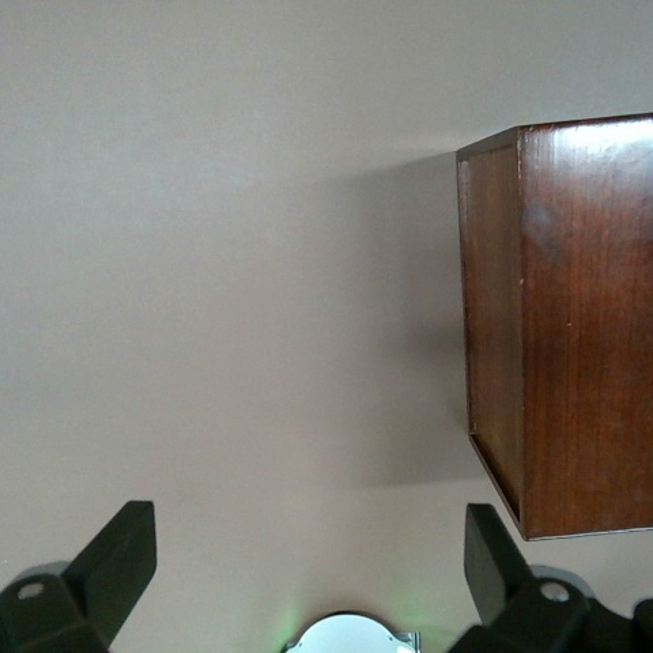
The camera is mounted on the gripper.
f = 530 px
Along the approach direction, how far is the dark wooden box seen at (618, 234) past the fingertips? Roughly 9.8 inches ahead of the tips.
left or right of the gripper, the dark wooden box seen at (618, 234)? That's right.
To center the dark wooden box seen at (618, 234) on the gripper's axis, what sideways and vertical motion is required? It's 8.7 inches to the right and 4.6 inches up.
